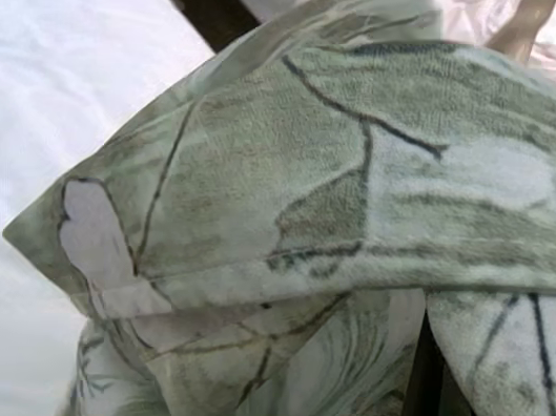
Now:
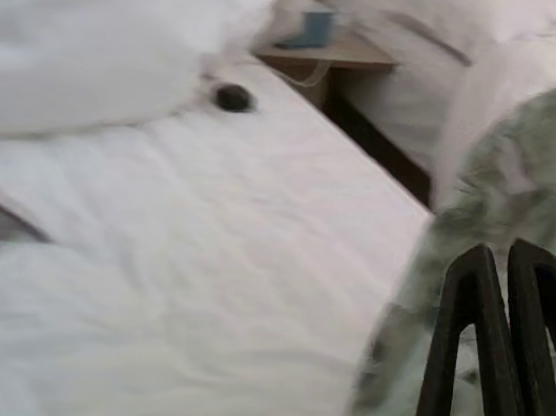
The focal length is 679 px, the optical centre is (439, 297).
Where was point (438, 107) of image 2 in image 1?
out of view
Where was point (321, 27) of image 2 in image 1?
out of view
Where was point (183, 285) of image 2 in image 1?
out of view
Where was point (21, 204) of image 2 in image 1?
out of view
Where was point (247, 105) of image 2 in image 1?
out of view
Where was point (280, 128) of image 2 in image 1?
out of view
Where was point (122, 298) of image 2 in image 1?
out of view
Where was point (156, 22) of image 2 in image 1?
out of view
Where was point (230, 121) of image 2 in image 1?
out of view
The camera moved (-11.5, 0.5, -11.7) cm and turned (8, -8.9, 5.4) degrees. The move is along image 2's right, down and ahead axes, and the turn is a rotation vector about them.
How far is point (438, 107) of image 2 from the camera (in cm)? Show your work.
Same point in image 1: out of view, so can't triangulate
Estimated depth ≈ 165.2 cm
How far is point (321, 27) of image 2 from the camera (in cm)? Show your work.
Same point in image 1: out of view, so can't triangulate
Estimated depth ≈ 163.1 cm
